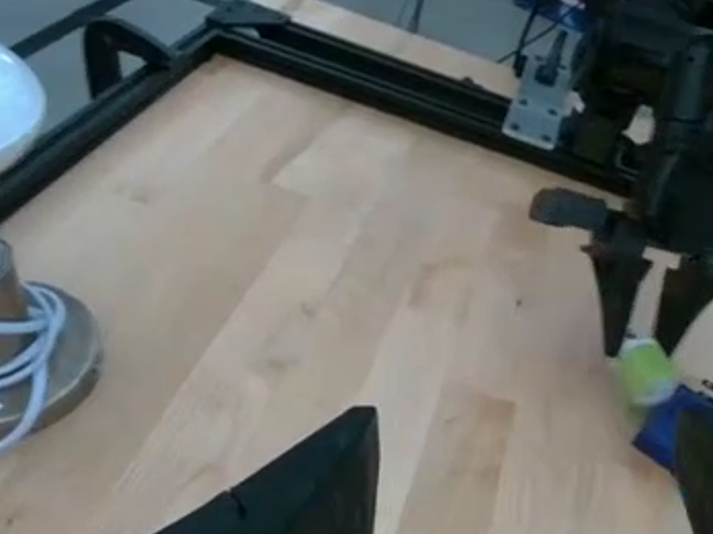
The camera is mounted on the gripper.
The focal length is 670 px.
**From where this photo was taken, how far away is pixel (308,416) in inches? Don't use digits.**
Fifteen inches

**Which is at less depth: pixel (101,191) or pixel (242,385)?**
Pixel (242,385)

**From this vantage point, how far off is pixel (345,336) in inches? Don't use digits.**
Seventeen inches

